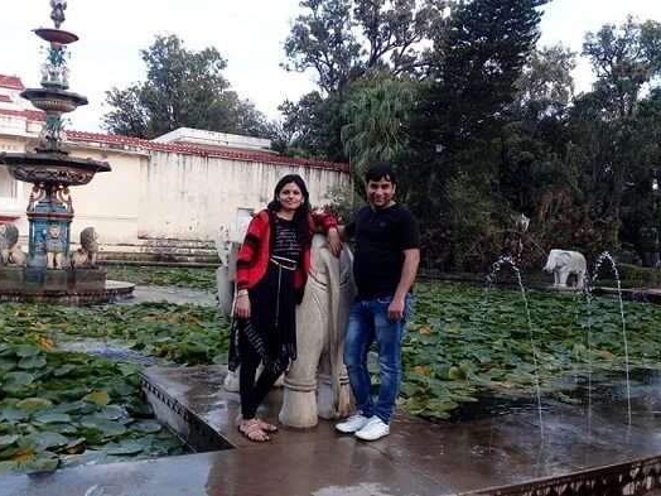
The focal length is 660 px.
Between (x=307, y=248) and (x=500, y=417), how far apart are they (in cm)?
136

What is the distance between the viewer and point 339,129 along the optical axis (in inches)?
965

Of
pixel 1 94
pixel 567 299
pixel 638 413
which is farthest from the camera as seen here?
pixel 1 94

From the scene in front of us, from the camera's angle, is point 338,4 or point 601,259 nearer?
point 601,259

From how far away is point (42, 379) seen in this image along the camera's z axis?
12.8 feet

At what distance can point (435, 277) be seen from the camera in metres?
16.2

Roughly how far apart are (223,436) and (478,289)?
10.8 metres

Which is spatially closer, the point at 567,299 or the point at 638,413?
the point at 638,413

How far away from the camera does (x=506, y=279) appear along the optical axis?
596 inches

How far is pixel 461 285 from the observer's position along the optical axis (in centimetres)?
1401

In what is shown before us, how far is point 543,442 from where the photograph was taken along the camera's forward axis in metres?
2.89

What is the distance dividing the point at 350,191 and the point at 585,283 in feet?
33.1

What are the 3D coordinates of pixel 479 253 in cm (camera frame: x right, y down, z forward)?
(361, 12, 1617)

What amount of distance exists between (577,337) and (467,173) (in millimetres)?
12208

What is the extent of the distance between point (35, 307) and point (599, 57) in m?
22.8

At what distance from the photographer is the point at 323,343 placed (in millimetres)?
3028

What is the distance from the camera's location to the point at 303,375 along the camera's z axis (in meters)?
2.93

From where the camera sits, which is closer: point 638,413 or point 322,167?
point 638,413

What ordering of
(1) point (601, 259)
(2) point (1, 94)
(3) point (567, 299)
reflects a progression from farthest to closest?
(2) point (1, 94), (1) point (601, 259), (3) point (567, 299)

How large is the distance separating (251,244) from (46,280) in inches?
277

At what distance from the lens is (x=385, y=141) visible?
2087 centimetres

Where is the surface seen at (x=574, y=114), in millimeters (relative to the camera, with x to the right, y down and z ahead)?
(7837, -4298, 21627)

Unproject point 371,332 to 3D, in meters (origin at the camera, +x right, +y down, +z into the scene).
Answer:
(0.19, 0.38, 3.02)
